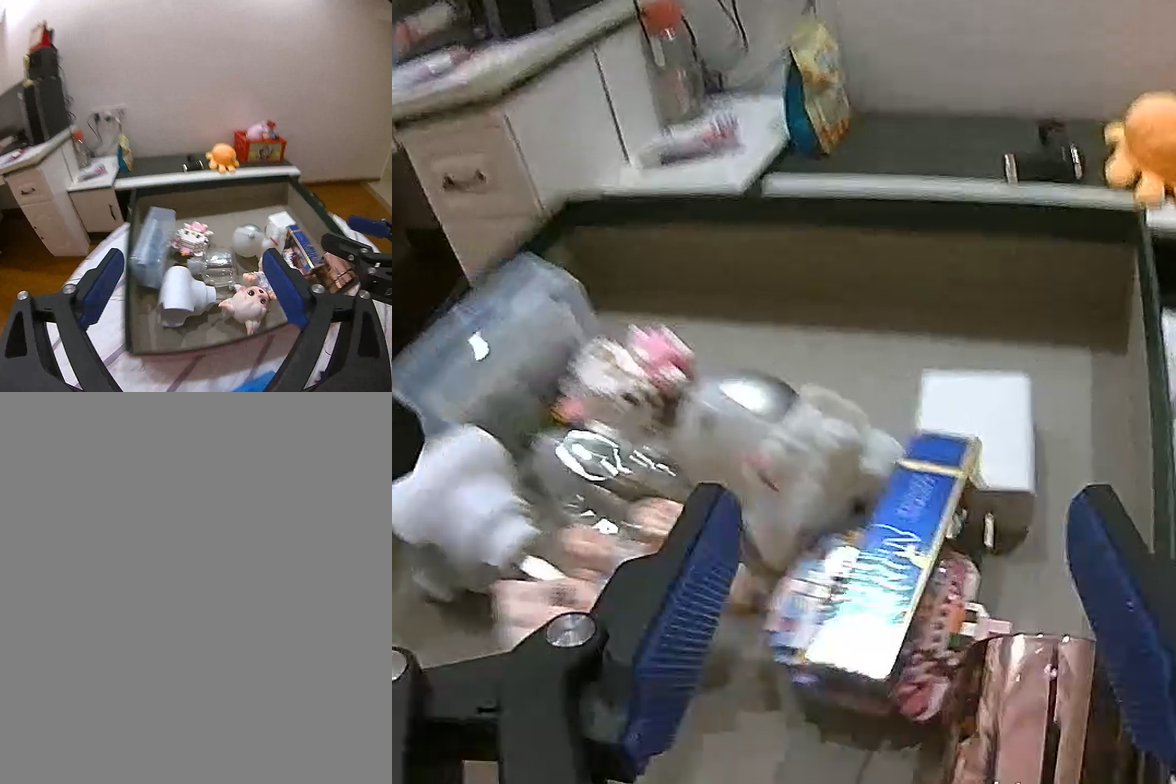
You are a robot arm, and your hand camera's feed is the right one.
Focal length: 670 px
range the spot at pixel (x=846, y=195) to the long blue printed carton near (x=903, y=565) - 16.8 centimetres
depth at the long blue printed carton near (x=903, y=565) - 15.8 centimetres
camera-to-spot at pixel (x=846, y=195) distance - 27.2 centimetres
